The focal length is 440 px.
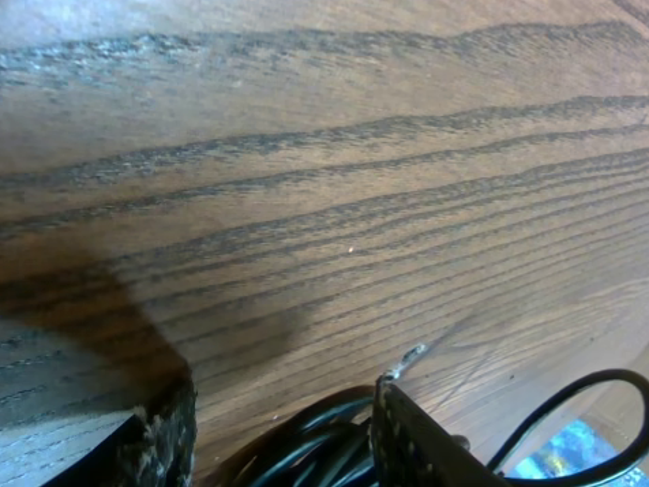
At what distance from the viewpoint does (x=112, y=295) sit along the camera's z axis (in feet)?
0.225

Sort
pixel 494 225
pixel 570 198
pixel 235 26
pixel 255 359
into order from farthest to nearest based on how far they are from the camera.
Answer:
pixel 570 198 > pixel 494 225 > pixel 255 359 > pixel 235 26

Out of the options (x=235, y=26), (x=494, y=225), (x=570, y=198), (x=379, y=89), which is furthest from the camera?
(x=570, y=198)

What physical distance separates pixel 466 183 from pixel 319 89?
0.194 ft

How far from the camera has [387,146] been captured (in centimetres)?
8.9

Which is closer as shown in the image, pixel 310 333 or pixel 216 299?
pixel 216 299

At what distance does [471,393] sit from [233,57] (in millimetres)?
244

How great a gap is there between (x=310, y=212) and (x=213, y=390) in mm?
49

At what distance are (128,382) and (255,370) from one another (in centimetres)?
3.2

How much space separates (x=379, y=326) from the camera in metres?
0.134

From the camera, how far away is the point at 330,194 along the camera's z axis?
8.7cm

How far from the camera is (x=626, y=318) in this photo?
1.489 ft

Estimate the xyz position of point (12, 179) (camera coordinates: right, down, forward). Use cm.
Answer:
(-3.8, -0.8, 5.0)

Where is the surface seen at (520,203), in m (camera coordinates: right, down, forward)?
(0.061, -0.012, 0.144)

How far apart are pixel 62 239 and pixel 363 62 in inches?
2.12

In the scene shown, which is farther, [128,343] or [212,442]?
[212,442]

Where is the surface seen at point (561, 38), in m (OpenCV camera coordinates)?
(0.054, -0.047, 0.105)

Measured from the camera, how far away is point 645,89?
152 mm

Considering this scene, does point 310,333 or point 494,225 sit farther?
point 494,225

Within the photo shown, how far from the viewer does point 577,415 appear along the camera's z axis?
865mm

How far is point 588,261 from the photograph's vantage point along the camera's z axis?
23.8cm

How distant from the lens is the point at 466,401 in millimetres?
262

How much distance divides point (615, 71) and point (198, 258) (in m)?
0.128
